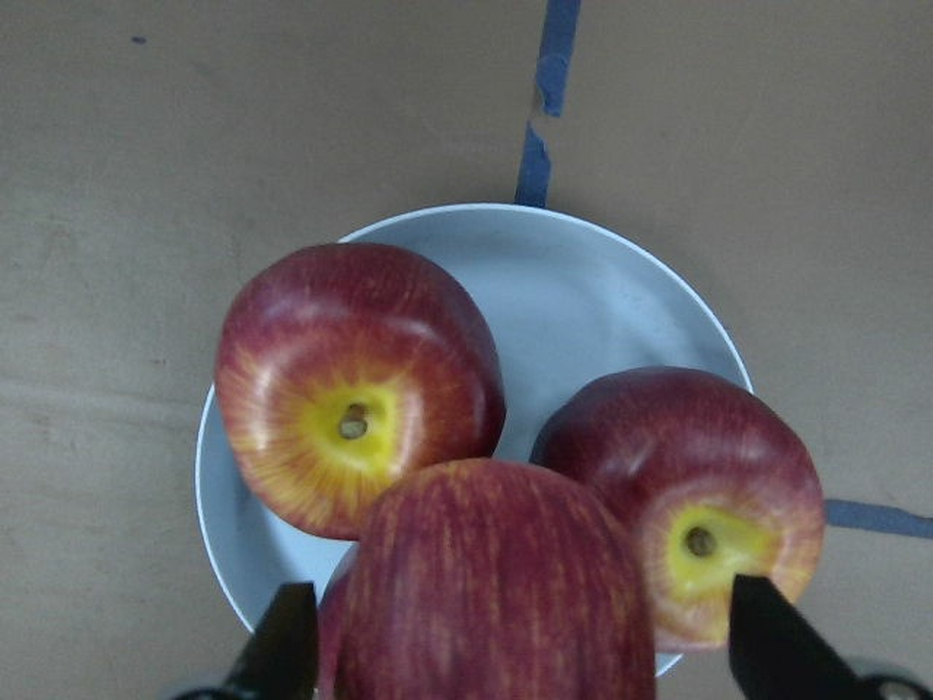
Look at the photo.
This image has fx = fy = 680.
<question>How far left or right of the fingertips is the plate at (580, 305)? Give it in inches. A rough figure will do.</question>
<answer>Approximately 1 inch right.</answer>
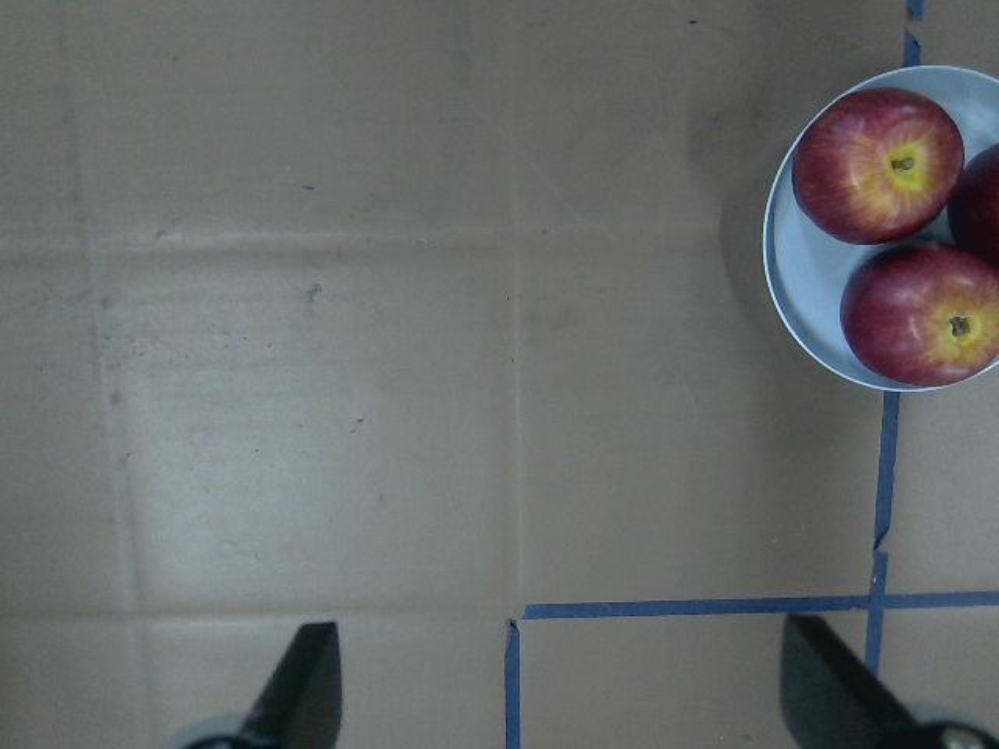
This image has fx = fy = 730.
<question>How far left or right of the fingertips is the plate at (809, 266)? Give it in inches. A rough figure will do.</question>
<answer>Approximately 6 inches right.</answer>
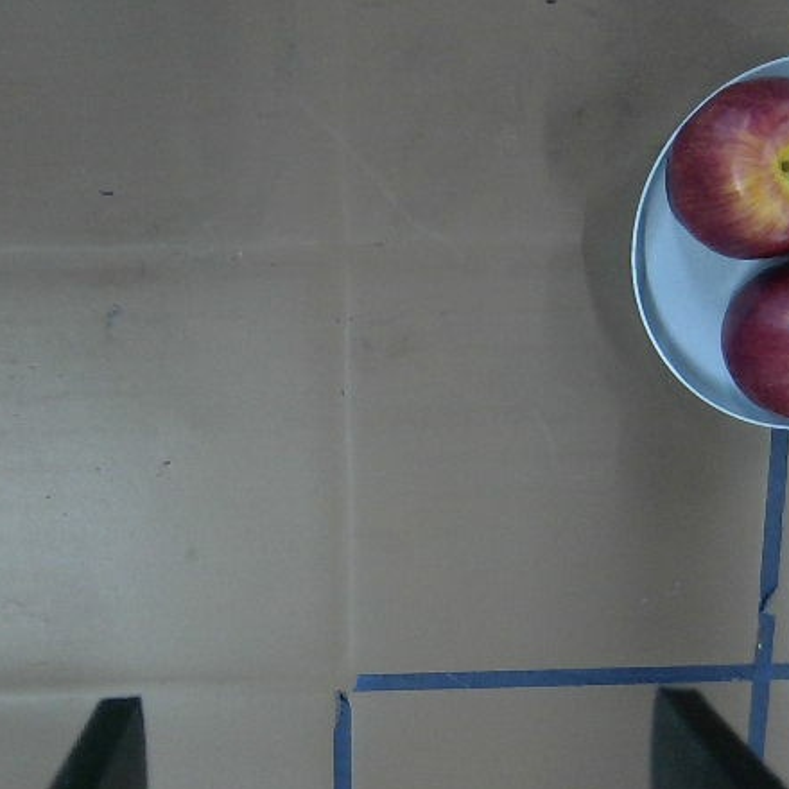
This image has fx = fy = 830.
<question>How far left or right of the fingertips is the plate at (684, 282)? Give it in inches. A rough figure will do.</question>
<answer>Approximately 6 inches right.</answer>
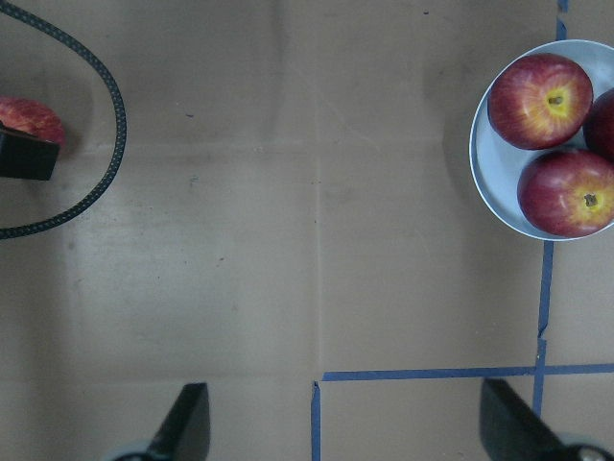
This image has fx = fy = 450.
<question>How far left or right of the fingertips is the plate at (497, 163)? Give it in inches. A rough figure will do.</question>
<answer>Approximately 6 inches right.</answer>
